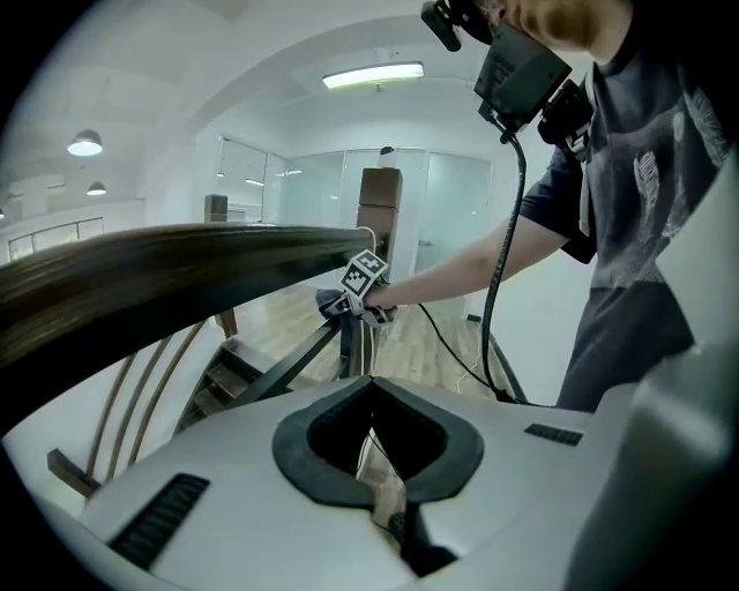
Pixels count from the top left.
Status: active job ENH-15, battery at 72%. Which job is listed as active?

ENH-15

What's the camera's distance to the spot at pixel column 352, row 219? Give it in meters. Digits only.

2.5

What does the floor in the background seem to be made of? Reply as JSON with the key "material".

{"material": "wood"}

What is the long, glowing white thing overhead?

a ceiling light

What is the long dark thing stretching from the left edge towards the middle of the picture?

a stair handrail

